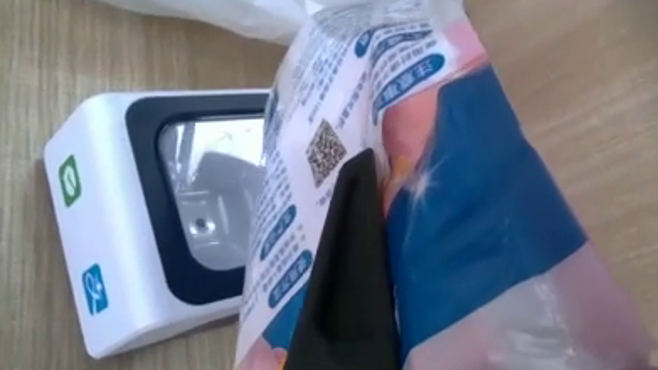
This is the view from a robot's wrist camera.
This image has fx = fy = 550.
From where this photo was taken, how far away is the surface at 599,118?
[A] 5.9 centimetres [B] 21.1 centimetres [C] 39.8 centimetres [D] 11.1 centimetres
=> C
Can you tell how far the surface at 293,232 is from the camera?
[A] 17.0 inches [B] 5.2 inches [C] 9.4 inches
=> B
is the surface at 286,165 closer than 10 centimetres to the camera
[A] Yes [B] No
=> B
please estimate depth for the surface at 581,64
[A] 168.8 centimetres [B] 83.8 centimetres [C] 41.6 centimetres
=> C
